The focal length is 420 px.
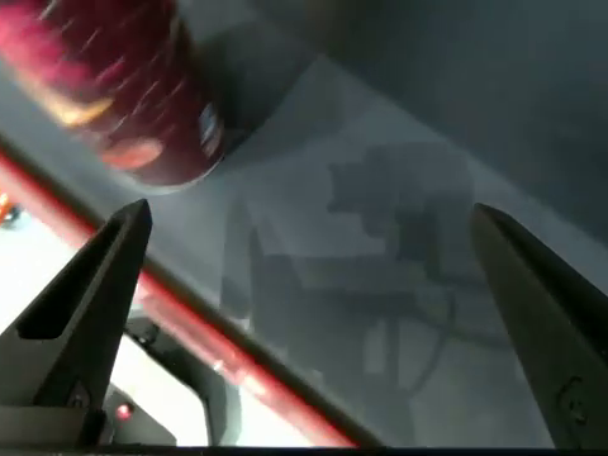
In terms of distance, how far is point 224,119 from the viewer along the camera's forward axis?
0.760 ft

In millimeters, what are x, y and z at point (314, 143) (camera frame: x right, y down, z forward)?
(6, -47, 231)

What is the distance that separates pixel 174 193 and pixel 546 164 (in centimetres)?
20.6

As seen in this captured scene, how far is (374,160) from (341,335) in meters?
0.10

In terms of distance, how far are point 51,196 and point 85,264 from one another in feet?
0.50

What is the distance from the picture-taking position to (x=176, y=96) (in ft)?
0.47

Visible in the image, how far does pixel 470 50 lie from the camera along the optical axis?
0.25 metres

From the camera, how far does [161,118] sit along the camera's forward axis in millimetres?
146

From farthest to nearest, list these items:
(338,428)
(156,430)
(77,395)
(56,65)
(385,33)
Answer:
(156,430)
(385,33)
(338,428)
(56,65)
(77,395)

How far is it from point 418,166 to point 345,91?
0.196ft

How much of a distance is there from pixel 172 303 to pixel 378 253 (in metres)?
0.11

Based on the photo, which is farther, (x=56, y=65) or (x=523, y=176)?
(x=523, y=176)

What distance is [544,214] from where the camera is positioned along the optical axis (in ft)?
0.75

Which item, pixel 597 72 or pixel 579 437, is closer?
pixel 579 437

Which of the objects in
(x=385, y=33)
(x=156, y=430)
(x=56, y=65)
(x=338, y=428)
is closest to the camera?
(x=56, y=65)

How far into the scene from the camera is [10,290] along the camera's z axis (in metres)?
1.09

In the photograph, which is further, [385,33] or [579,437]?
[385,33]

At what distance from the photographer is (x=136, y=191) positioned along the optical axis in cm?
21.8

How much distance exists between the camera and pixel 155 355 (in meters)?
0.98

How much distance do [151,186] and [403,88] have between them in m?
0.15

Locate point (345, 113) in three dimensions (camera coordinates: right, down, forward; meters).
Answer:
(0.023, -0.065, 0.236)

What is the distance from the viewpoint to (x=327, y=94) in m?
0.24

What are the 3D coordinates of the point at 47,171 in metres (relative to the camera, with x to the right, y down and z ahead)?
(-0.140, -0.031, 0.218)
